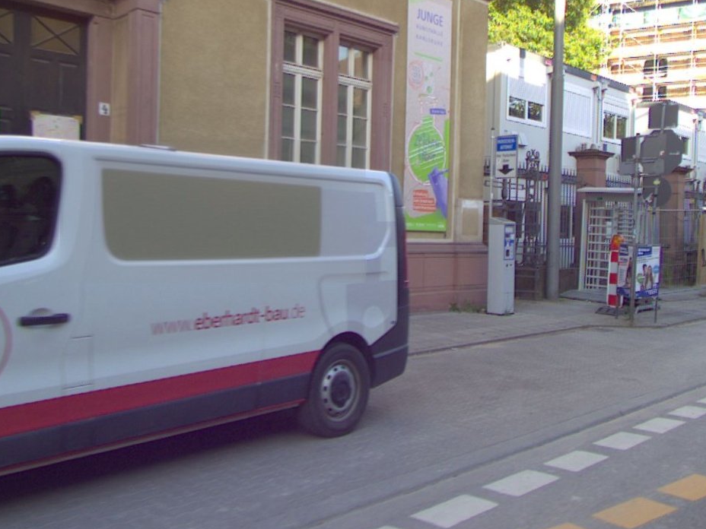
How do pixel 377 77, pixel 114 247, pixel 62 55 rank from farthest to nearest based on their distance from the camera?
pixel 377 77 > pixel 62 55 > pixel 114 247

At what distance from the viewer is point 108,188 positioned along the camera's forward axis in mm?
4123

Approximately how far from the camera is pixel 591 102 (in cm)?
2067

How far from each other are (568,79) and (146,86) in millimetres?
13472

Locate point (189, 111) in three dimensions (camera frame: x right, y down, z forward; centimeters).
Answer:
(-213, -192, 977)

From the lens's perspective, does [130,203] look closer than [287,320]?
Yes

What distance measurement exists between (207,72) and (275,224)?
556 centimetres

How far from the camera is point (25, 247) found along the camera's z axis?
166 inches

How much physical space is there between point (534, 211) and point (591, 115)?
5784 millimetres

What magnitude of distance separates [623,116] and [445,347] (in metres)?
15.9

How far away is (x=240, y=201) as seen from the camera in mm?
4652

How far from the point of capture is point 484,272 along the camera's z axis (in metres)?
14.2

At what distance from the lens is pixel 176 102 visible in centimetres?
962

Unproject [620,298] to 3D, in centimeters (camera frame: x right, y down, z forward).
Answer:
(502, 61, 1435)

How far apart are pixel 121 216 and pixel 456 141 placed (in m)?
10.3

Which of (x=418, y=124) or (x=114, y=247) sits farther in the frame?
(x=418, y=124)

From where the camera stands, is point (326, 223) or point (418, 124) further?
point (418, 124)

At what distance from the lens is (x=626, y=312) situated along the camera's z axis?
13846mm

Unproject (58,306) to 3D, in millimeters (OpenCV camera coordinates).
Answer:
(-1518, 210, 3868)

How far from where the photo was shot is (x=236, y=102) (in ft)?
33.7

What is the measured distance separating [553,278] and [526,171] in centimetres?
226

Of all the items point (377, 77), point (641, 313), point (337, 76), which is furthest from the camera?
point (641, 313)

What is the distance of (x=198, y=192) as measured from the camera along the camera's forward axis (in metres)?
4.53
